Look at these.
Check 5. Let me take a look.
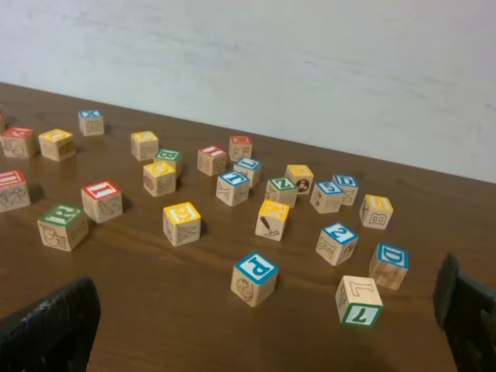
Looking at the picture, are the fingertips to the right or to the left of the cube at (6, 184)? right
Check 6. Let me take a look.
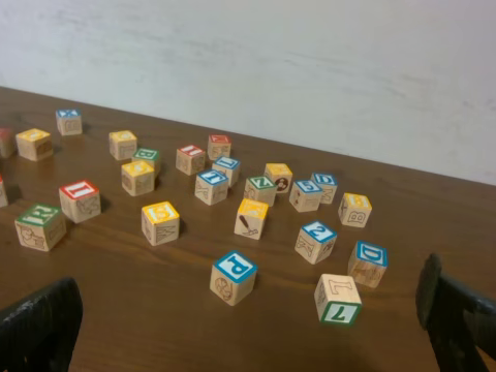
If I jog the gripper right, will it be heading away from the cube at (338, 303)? no
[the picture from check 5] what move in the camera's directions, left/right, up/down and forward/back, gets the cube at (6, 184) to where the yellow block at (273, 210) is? right by 273 mm, down by 29 mm and forward by 35 mm
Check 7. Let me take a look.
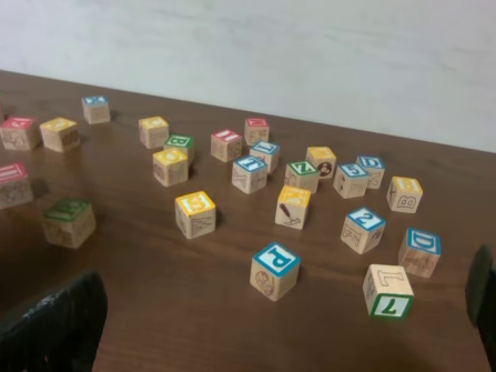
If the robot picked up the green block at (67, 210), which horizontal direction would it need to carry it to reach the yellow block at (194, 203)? right
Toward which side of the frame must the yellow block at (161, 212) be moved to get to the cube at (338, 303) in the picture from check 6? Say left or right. right
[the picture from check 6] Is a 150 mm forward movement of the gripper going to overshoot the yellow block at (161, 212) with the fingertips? no
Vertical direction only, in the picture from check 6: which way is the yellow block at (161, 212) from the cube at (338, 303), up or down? up
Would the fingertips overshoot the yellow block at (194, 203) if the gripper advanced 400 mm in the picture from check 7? yes
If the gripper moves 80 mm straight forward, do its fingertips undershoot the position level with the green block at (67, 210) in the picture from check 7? yes
